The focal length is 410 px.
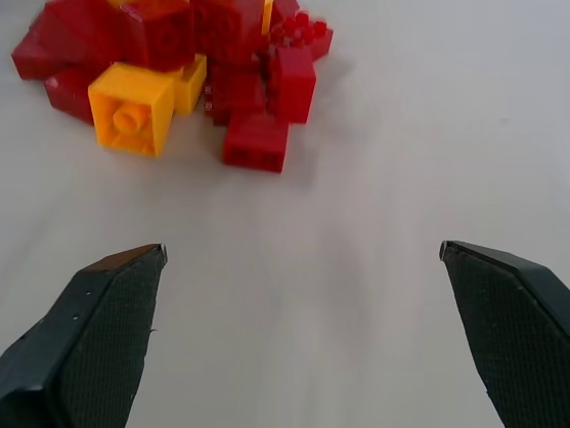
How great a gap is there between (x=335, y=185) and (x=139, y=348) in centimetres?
14.0

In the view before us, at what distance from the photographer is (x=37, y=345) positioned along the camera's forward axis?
60 millimetres

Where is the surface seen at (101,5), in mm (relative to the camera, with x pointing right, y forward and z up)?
(-89, 199, 102)

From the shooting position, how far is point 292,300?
0.521ft

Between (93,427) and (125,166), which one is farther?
(125,166)

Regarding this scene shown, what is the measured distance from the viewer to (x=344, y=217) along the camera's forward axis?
193mm

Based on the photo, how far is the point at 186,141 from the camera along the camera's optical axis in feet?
0.679

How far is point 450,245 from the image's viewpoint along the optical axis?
9.8cm

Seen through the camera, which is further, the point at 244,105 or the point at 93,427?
the point at 244,105

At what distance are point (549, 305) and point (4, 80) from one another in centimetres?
25.9

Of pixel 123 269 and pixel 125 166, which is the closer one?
pixel 123 269

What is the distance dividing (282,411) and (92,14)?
19.6 cm

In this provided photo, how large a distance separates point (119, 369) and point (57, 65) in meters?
0.192

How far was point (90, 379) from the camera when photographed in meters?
0.063

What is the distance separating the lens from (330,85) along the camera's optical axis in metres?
0.260

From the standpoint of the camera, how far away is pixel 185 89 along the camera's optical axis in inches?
8.09

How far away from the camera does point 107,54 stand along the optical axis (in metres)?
0.194

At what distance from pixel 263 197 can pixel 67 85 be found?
109 millimetres

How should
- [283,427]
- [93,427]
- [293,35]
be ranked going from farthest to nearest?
[293,35] > [283,427] > [93,427]

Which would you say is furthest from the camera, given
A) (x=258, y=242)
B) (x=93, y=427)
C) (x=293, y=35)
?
(x=293, y=35)

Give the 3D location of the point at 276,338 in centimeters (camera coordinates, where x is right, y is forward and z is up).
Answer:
(-0.3, 14.8, -4.6)

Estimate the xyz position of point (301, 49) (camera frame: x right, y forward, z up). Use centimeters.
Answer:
(0.9, 23.0, 9.3)

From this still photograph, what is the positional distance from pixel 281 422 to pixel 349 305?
5.2 centimetres
